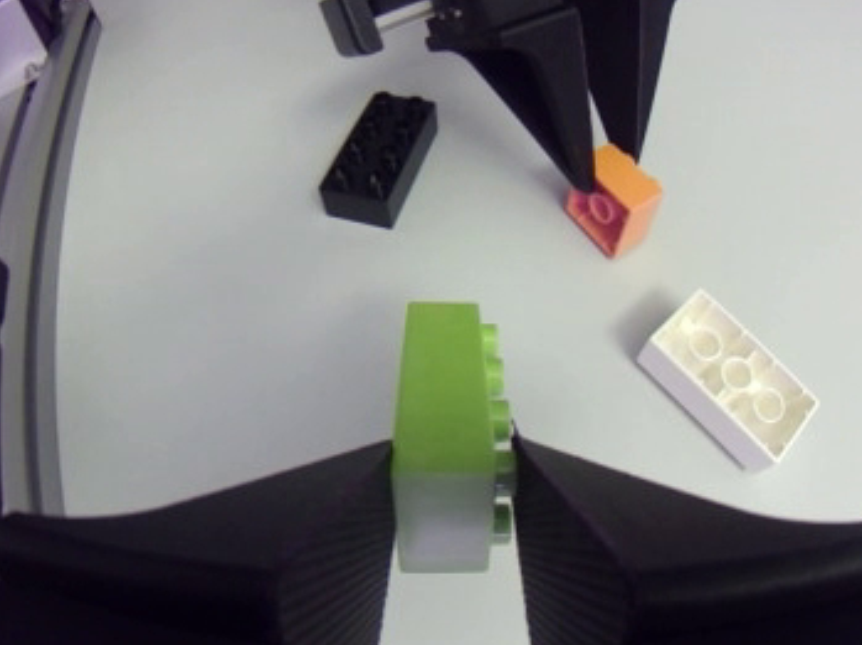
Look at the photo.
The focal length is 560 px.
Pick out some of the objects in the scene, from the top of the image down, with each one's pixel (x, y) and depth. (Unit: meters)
1. black toy brick: [376, 166], 0.231 m
2. orange toy brick: [623, 203], 0.199 m
3. white toy brick: [702, 357], 0.184 m

